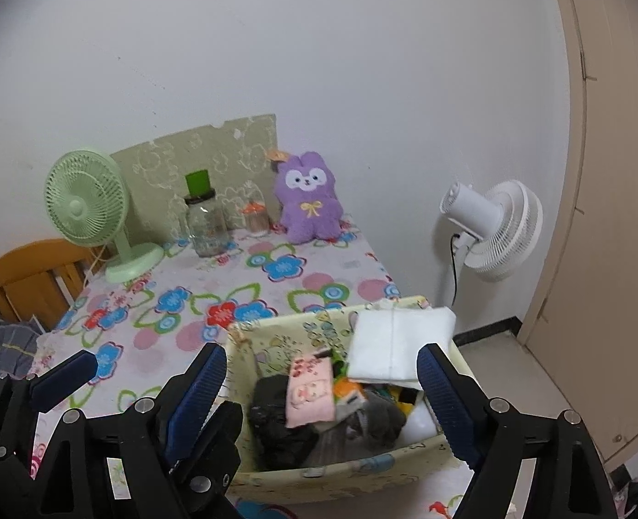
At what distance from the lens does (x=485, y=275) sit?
2.104 feet

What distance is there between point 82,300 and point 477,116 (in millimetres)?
1156

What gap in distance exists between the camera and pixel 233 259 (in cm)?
57.8

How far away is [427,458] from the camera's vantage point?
0.142 m

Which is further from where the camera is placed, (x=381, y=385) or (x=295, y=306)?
(x=295, y=306)

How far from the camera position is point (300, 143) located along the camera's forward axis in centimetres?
65.3

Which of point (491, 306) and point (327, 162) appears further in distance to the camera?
point (491, 306)

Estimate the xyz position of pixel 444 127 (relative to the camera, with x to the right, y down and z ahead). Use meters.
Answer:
(0.346, -0.370, 0.673)

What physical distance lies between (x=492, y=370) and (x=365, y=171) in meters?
1.028

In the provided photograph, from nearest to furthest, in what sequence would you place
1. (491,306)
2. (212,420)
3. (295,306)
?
(212,420)
(295,306)
(491,306)

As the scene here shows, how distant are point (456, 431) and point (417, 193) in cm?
77.1

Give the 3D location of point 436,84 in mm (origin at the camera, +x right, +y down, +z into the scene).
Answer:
(315, -476, 609)

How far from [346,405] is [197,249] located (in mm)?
500

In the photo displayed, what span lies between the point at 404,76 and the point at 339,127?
0.228 metres

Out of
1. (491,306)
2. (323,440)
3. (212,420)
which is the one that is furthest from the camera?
(491,306)

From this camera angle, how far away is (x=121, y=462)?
19.5 cm

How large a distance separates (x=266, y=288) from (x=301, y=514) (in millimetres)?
359

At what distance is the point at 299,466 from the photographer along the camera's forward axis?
0.592 feet

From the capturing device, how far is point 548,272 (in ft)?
2.979

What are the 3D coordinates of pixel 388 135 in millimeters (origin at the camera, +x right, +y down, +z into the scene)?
(179, -323, 671)

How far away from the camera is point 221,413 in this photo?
0.301 feet

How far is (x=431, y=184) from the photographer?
75.3cm
